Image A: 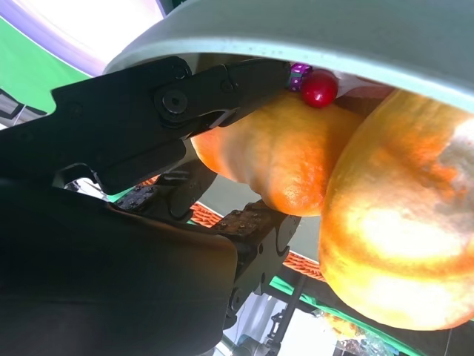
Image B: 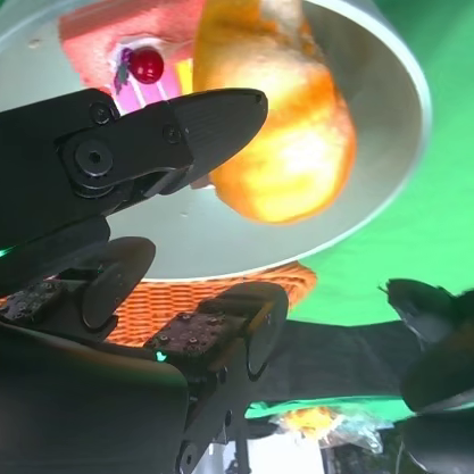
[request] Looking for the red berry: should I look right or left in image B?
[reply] left
